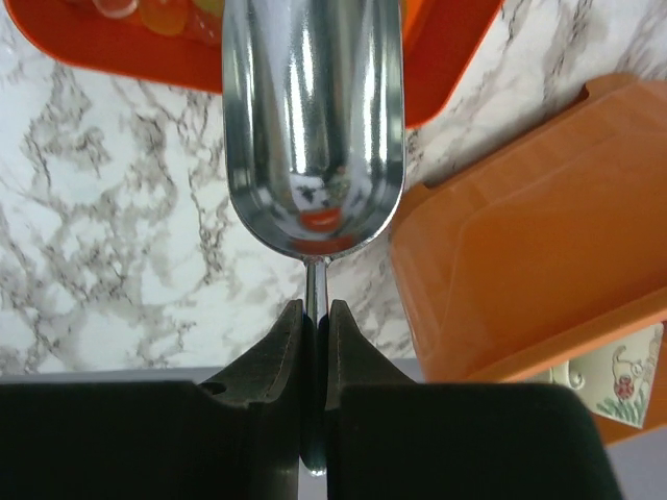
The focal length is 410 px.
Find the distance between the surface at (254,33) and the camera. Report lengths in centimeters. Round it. 10 cm, roughly.
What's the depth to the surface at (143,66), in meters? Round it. Estimated at 0.17 m.
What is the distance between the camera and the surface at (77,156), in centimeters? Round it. It's about 24 cm away.
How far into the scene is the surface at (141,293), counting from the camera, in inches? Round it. It's 14 in away.
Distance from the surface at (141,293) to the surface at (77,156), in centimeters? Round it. Approximately 14 cm.
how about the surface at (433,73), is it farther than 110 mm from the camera yes
